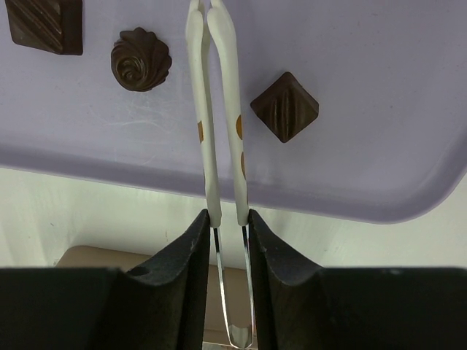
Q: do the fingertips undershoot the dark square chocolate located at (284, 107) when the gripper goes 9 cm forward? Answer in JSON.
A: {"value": false}
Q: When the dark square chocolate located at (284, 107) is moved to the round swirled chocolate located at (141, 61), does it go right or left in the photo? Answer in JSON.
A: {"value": "left"}
